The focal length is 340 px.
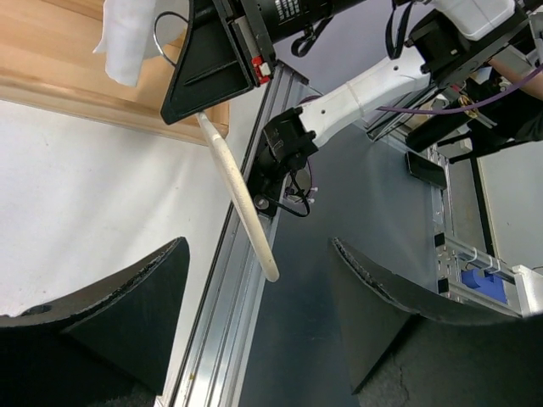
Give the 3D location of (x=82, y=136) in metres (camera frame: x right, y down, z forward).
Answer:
(-0.292, -0.110, 0.517)

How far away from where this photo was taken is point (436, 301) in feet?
0.257

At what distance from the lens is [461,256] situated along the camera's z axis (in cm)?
81.5

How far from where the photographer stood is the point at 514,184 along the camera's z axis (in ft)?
7.675

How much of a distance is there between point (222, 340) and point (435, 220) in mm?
631

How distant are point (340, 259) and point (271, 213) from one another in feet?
1.605

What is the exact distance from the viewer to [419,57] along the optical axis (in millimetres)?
468

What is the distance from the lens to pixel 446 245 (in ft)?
2.608

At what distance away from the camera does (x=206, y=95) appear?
0.874ft

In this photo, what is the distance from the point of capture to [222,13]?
23.4cm

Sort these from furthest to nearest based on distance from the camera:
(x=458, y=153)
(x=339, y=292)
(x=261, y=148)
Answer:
(x=458, y=153)
(x=261, y=148)
(x=339, y=292)

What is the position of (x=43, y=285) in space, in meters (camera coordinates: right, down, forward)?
(-0.287, 0.099, 0.418)

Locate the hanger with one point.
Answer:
(239, 203)

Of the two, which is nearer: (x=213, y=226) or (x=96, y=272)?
(x=96, y=272)

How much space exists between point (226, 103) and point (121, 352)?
57.4cm

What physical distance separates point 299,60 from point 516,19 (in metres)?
0.471

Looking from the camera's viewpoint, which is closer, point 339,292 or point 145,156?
point 339,292

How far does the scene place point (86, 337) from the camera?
68 mm
